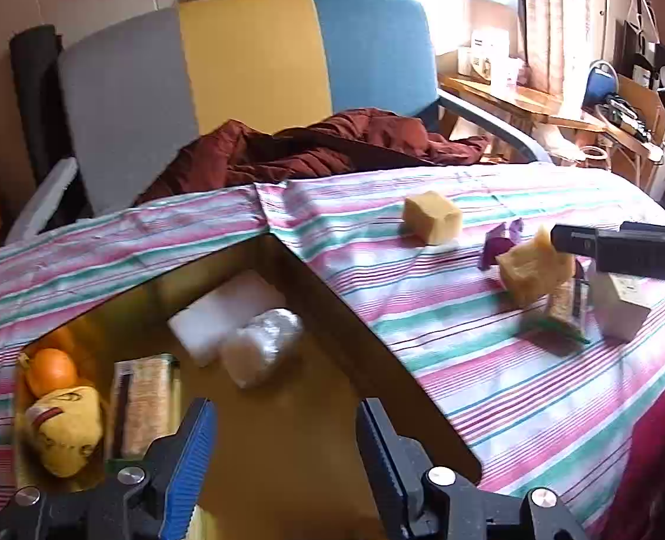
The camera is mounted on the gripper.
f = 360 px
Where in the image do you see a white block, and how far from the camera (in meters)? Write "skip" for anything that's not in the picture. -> <223, 311>, 0.302 m
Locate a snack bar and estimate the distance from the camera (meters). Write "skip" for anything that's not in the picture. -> <146, 405>, 0.231 m
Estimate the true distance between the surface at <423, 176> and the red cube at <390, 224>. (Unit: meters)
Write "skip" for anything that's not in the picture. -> skip
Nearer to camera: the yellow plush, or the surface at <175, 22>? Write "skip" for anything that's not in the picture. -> The yellow plush
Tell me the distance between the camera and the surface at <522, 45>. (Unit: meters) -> 1.275 m
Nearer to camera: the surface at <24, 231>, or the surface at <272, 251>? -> The surface at <272, 251>
